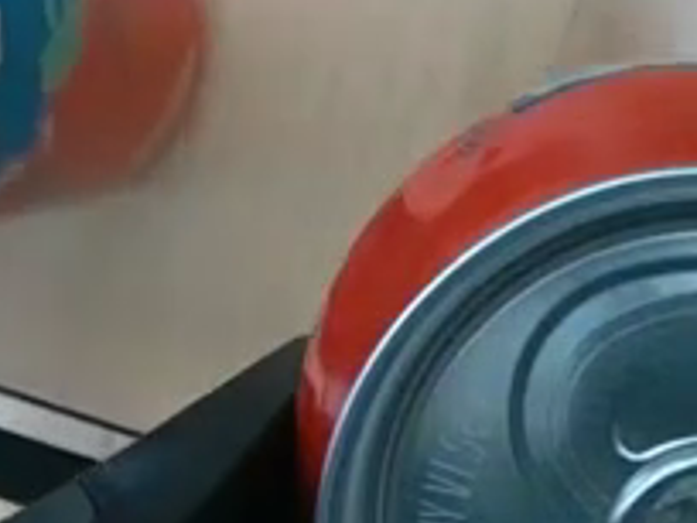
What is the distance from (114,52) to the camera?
0.540 feet

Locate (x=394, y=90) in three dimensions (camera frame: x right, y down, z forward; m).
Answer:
(0.009, -0.031, 0.202)

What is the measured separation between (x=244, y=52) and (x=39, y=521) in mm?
143

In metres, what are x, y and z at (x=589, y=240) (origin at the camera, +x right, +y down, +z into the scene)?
(0.016, -0.001, 0.074)

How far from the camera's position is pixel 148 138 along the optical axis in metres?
0.20

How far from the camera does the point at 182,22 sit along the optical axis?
0.19 m

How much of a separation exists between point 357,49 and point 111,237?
0.06m

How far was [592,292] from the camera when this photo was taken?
75 millimetres

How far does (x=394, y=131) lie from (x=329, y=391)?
12.4 centimetres

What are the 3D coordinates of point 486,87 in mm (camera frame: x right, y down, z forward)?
(25, -32, 198)

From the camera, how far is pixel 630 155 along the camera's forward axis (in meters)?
0.07

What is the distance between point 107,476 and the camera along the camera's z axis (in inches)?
3.20

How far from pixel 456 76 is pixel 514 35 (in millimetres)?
13

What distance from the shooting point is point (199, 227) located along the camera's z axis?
0.704ft

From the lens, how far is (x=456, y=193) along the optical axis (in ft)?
0.28

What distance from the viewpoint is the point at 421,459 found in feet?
0.26
